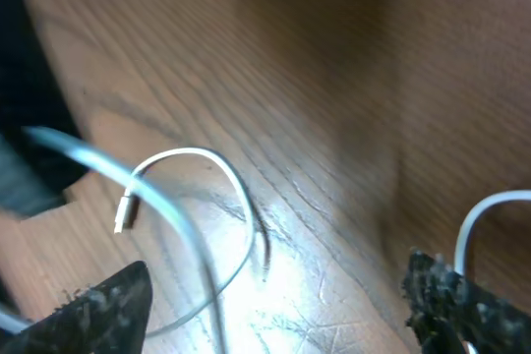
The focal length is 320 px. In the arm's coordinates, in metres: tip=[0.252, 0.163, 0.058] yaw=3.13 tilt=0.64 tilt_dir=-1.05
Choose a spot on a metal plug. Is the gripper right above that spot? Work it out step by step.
Metal plug: at (123, 208)
Spot straight below the gripper: (318, 261)
Error right in the image ≈ -0.129 m
Error up in the image ≈ 0.026 m
Image right, in the arm's axes = (cos(yaw), sin(yaw)) = (cos(3.13), sin(3.13)) = (-1.000, 0.012)
Image up, in the arm's axes = (-sin(yaw), cos(yaw)) = (-0.012, -1.000)
Move = error right × image right + error up × image up = -0.129 × (-1.000, 0.012) + 0.026 × (-0.012, -1.000) = (0.129, -0.028) m
Goal = tip + move = (0.252, 0.163) + (0.129, -0.028) = (0.381, 0.135) m
Distance to move = √(0.129² + (-0.028)²) = 0.132 m
Lined up (within 0.02 m)? 0.132 ≥ 0.02, so no
